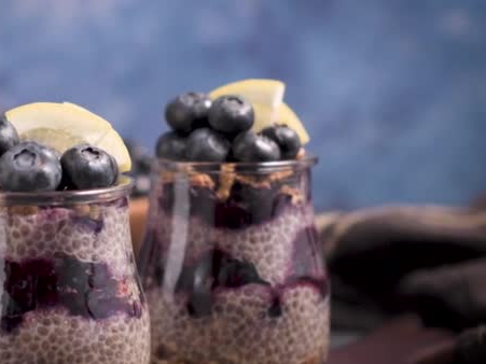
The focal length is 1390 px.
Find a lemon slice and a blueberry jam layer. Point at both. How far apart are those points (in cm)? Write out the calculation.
Lemon slice: at (68, 128), depth: about 39.0 cm
Blueberry jam layer: at (36, 289), depth: about 36.9 cm
Difference across the image: about 4.4 cm
Depth difference = 39.0 - 36.9 = 2.1 cm
Straight-line distance = sqrt(difference across the image^2 + depth difference^2) = sqrt(4.4^2 + 2.1^2) = 4.9 cm
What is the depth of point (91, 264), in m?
0.375
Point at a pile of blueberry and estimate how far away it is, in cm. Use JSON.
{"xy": [32, 163], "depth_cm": 36.7}
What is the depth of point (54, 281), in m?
0.370
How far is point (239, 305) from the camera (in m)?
0.432
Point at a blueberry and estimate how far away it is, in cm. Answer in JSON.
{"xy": [28, 168], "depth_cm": 36.5}
